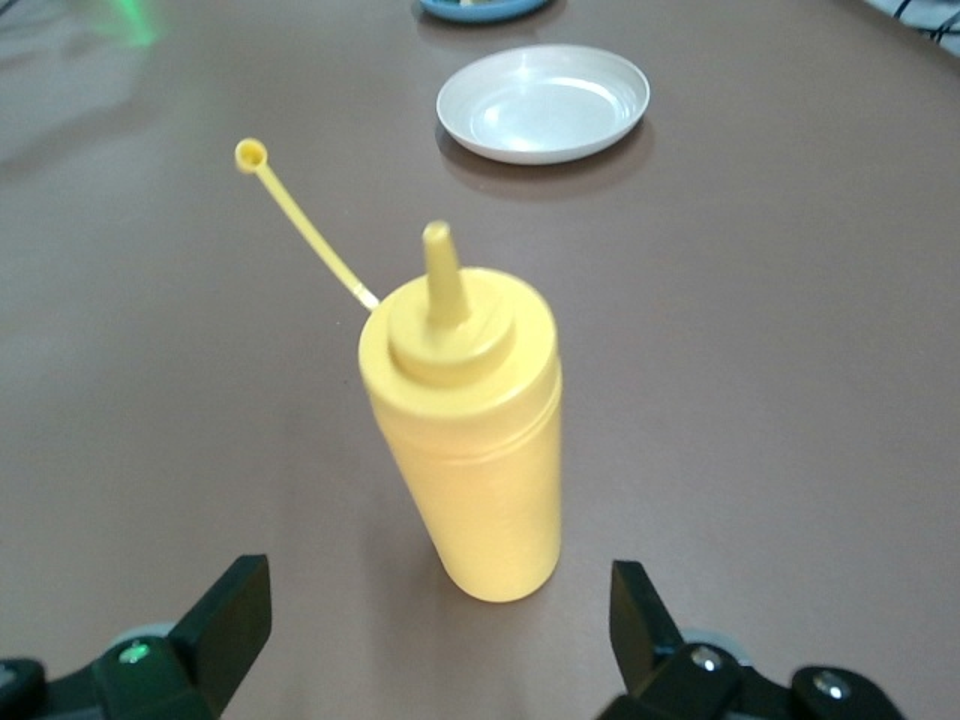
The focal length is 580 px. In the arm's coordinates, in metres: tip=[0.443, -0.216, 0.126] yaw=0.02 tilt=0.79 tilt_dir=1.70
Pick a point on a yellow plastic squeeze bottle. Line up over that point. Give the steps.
Yellow plastic squeeze bottle: at (458, 345)
Spot straight below the gripper: (491, 665)
Offset right in the image ≈ 0.009 m, after correcting for the viewing angle (in raw pixels, the point is left of the landing spot)
Offset up in the image ≈ 0.050 m
Image right, in the arm's axes = (cos(yaw), sin(yaw)) = (cos(0.02), sin(0.02)) = (1.000, 0.020)
Image up, in the arm's axes = (-sin(yaw), cos(yaw)) = (-0.020, 1.000)
Move = offset right * image right + offset up * image up = 0.009 * (1.000, 0.020) + 0.050 * (-0.020, 1.000) = (0.008, 0.050) m
Goal = tip + move = (0.443, -0.216) + (0.008, 0.050) = (0.451, -0.166) m
Length of the move = sqrt(0.008^2 + 0.050^2) = 0.051 m
Already lined up (within 0.02 m)? 0.051 >= 0.02, so no
